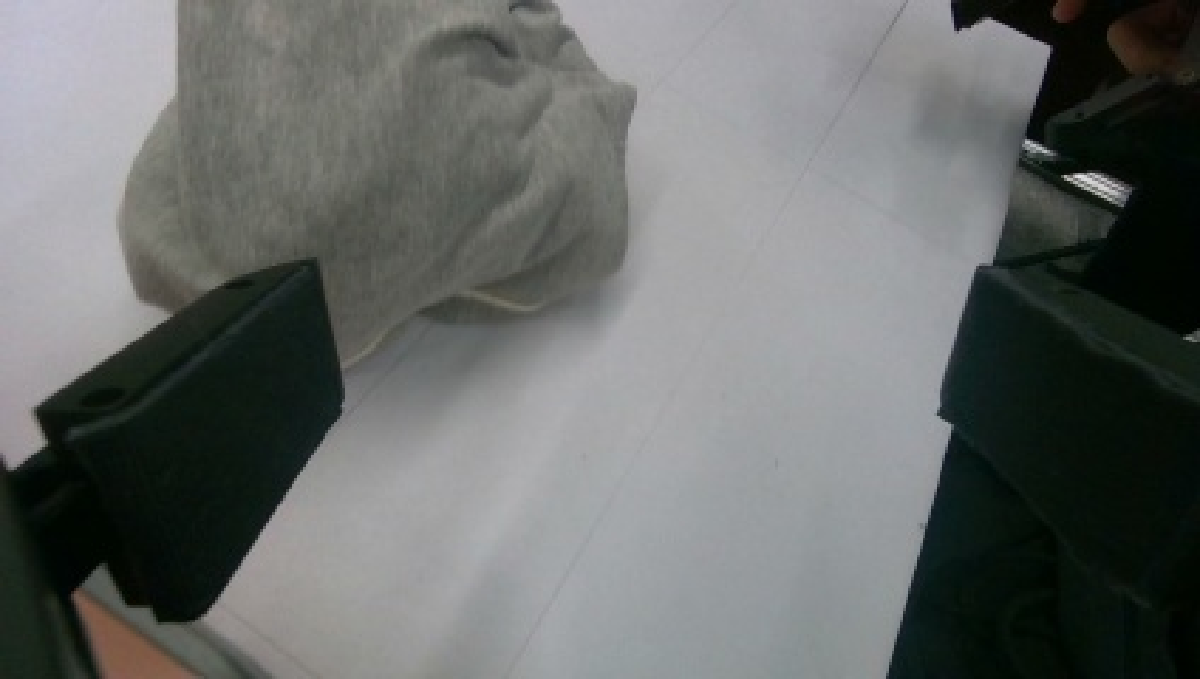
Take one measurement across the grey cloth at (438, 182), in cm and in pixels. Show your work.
True size ~ 14.7 cm
Edges: (128, 182), (624, 182)
Apparent size = 624 - 128 = 496 px
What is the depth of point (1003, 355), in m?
0.08
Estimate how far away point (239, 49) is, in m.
0.15
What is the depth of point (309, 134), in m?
0.16
